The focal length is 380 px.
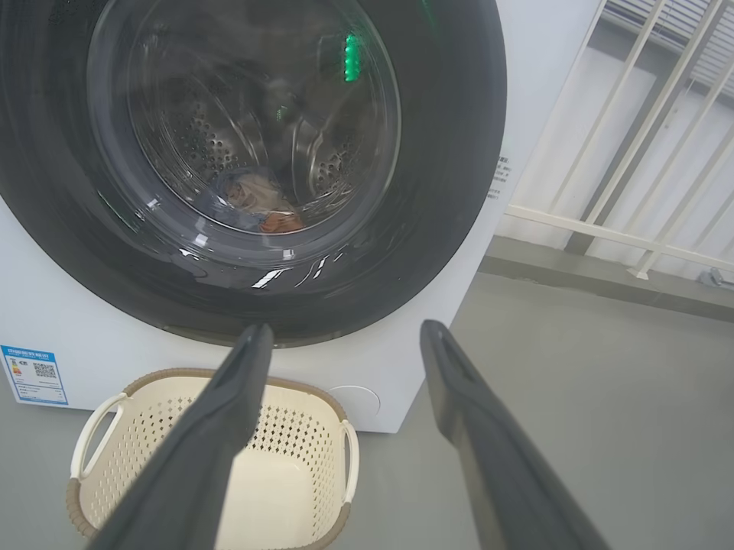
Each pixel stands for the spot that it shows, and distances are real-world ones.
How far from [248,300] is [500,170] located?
11.98 inches

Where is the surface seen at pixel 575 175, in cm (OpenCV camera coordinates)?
(73.5, -35.0, 130.9)

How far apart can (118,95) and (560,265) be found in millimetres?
1474

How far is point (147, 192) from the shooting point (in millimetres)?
380

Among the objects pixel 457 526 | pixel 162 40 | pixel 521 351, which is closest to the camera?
pixel 162 40

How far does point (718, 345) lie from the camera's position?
1320mm

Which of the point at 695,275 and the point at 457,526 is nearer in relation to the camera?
the point at 457,526

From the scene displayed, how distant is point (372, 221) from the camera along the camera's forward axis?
393mm

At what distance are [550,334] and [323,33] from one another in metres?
1.02

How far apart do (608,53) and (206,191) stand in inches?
52.69

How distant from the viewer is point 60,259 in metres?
0.34

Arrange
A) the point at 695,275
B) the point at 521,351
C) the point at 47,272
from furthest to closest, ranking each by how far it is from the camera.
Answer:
the point at 695,275 > the point at 521,351 > the point at 47,272

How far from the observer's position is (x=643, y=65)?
3.883 feet

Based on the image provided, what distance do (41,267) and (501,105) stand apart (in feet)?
1.60

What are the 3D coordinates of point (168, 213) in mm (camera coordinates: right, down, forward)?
(-215, -66, 394)

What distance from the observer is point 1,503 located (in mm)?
401

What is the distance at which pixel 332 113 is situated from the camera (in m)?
0.36

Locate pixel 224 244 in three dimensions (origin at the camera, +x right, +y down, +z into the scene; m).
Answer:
(-0.165, -0.035, 0.424)

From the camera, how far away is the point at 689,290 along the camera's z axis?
1.54 metres

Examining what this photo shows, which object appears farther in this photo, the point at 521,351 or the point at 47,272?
the point at 521,351

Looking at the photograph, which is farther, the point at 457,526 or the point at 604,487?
the point at 604,487

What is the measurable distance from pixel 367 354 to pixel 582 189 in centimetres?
125.7

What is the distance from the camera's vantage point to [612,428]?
80.4 cm
